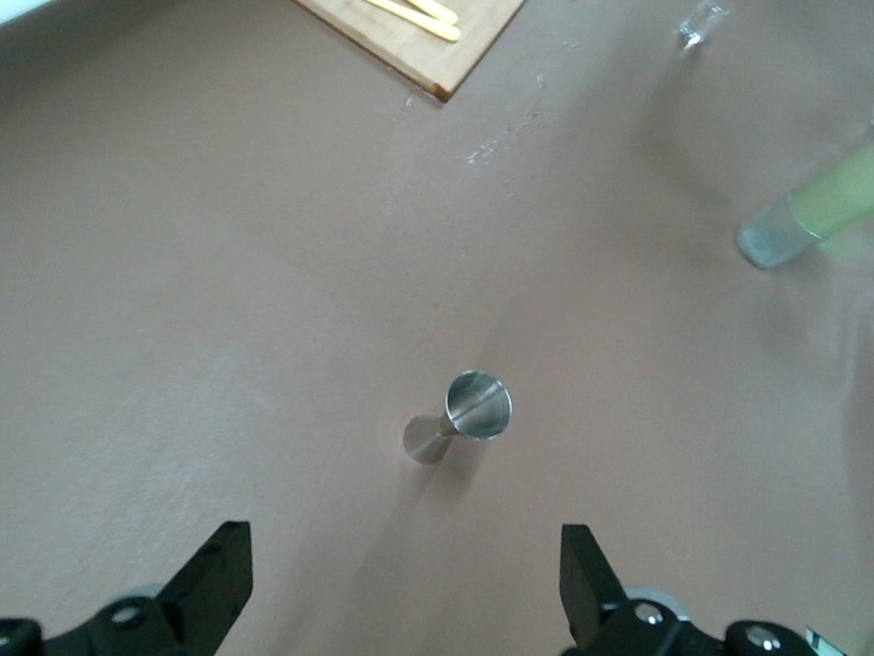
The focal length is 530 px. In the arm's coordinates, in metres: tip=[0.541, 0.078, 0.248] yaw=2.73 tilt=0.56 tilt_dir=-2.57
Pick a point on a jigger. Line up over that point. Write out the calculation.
Jigger: pixel (474, 392)
Spot straight below the gripper: (317, 537)
Offset right in the picture ≈ 0.090 m
Offset up in the picture ≈ 0.093 m
Picture right, in the arm's axes = (cos(yaw), sin(yaw)) = (cos(2.73), sin(2.73)) = (-0.916, 0.400)
Picture up, in the arm's axes = (-sin(yaw), cos(yaw)) = (-0.400, -0.916)
Move = offset right · picture right + offset up · picture up = 0.090 · (-0.916, 0.400) + 0.093 · (-0.400, -0.916) = (-0.120, -0.049) m
Goal = tip + move = (0.541, 0.078) + (-0.120, -0.049) = (0.421, 0.029) m
Length of the move = √((-0.120)² + (-0.049)²) = 0.130 m
Lined up before the move (within 0.02 m)? 0.130 ≥ 0.02, so no
